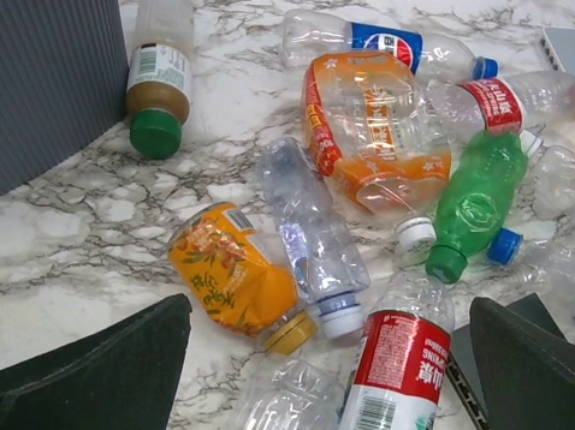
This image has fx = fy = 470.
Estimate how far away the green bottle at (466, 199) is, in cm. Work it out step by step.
Actual size ≈ 5.5 cm
Edge pixels: (446, 189), (504, 217)
Size in the image = √((504 − 446)² + (217 − 189)²) = 64 px
Distance from the camera = focal length × actual size ÷ size in the image = 470 × 5.5 ÷ 64 = 40.4 cm
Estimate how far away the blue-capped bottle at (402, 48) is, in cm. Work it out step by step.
Actual size ≈ 20.6 cm
Edge pixels: (282, 37), (474, 55)
Size in the image = √((474 − 282)² + (55 − 37)²) = 193 px
Distance from the camera = focal length × actual size ÷ size in the image = 470 × 20.6 ÷ 193 = 50.2 cm
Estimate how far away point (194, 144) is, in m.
0.429
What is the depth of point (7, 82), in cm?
30.5
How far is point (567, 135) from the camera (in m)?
0.539
